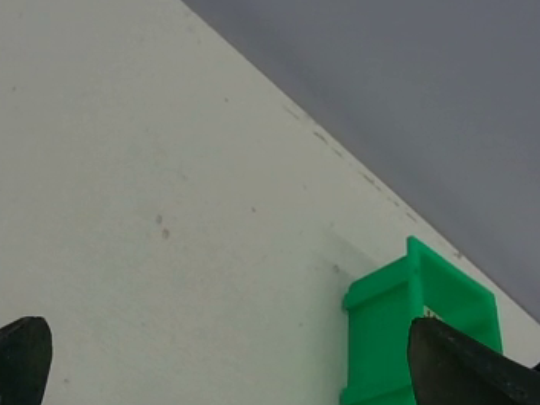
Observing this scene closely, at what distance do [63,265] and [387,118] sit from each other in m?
0.392

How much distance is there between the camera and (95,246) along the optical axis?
0.373 metres

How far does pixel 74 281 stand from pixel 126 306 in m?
0.036

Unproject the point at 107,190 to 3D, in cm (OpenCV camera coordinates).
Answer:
(-10.9, -0.8, 40.0)

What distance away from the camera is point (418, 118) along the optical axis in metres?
0.626

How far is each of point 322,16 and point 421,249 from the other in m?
0.238

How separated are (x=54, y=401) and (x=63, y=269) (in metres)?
0.079

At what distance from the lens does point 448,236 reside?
2.370 ft

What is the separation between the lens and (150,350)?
0.362 meters

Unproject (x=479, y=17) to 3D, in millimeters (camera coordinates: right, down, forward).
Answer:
(186, -163, 550)

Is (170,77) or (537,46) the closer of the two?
(170,77)

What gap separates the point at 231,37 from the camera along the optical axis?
59.6 cm

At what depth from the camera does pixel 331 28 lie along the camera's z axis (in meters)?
0.579

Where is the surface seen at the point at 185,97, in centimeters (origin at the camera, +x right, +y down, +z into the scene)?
(-7.0, -8.7, 50.5)

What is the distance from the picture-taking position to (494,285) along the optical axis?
29.23 inches

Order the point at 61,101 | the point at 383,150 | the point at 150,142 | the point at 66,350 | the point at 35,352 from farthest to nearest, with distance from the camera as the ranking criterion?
the point at 383,150 > the point at 150,142 > the point at 61,101 > the point at 66,350 > the point at 35,352

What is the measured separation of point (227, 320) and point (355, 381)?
0.122 metres

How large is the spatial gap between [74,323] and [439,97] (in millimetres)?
426

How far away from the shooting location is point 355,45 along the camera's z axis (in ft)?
1.919

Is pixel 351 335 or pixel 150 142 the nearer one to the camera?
pixel 150 142

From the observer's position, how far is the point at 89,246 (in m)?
0.369

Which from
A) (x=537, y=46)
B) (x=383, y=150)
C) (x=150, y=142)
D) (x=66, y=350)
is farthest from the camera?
(x=383, y=150)

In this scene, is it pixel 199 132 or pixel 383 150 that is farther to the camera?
pixel 383 150
